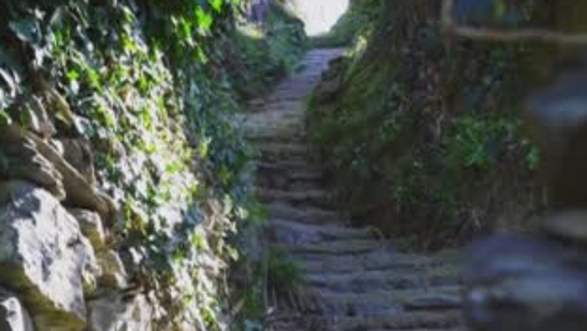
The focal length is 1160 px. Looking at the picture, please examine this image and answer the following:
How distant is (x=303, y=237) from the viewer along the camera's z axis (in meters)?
7.01

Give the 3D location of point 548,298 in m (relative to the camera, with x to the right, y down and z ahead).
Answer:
(0.20, 0.10, 0.92)

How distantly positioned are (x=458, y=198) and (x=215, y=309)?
300cm

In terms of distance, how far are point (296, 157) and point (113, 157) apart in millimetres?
5261

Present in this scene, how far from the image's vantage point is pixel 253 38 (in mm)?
11879

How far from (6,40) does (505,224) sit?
4.12 meters

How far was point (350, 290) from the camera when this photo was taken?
6.05 meters

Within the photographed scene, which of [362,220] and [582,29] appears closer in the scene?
[582,29]

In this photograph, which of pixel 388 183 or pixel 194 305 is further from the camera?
pixel 388 183

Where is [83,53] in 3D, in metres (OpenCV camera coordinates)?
(-0.63, -0.34, 3.45)

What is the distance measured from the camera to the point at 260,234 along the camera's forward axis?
227 inches

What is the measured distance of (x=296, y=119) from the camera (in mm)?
9805

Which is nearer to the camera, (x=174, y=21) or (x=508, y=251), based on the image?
(x=508, y=251)

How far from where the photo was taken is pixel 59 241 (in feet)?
10.0

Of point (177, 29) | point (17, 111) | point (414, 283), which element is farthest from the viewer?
point (414, 283)

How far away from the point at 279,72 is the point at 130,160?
27.4 ft

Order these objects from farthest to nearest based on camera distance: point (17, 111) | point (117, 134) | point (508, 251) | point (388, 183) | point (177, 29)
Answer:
point (388, 183)
point (177, 29)
point (117, 134)
point (17, 111)
point (508, 251)

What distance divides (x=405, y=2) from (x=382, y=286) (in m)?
2.88

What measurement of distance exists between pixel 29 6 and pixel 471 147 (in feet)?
14.3

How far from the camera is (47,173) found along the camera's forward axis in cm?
312

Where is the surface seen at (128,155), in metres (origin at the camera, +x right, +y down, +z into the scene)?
(-0.53, -0.03, 3.68)

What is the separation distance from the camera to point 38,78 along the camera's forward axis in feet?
10.5

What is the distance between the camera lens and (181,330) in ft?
13.1
